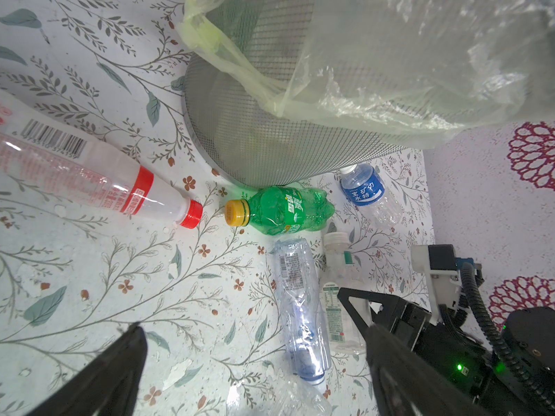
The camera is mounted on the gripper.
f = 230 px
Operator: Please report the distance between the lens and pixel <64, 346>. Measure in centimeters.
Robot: 18.8 cm.
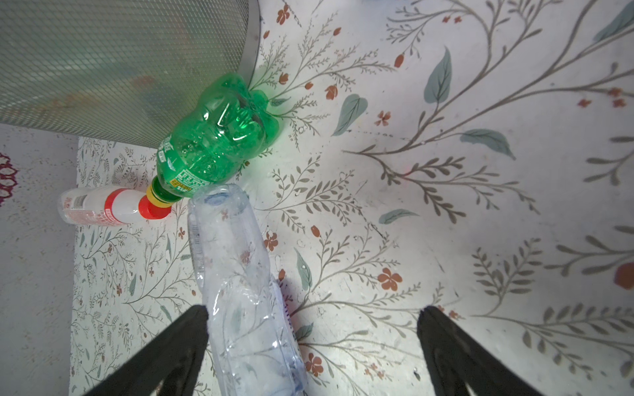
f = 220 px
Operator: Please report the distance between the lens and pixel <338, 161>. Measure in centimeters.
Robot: 17.2 cm.
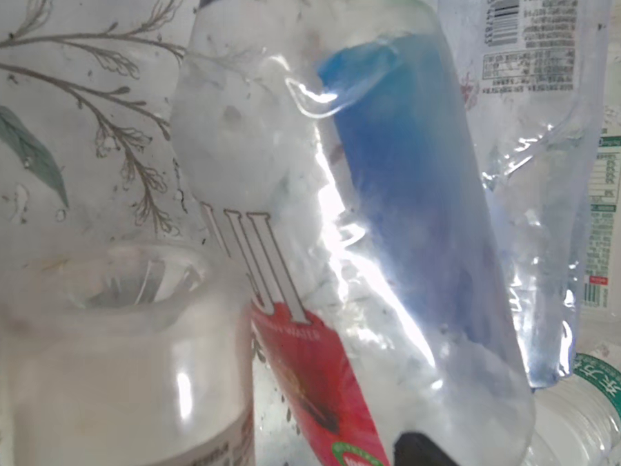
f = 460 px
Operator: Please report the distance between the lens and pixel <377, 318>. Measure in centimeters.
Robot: 11.1 cm.
